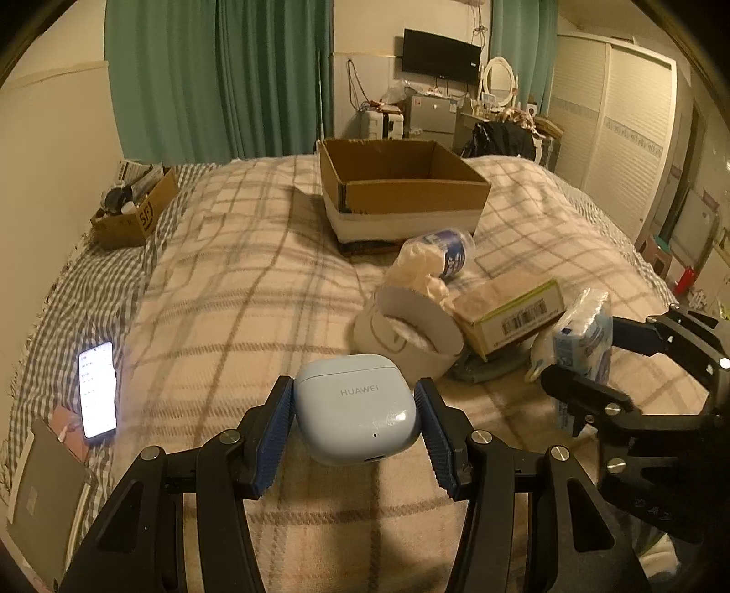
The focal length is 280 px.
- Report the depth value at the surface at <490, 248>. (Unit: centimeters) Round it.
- The surface at <490, 248> sits about 37 cm away.
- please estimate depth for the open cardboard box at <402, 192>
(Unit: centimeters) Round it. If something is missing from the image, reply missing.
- About 31 cm.
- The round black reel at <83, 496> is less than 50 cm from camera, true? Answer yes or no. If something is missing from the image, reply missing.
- missing
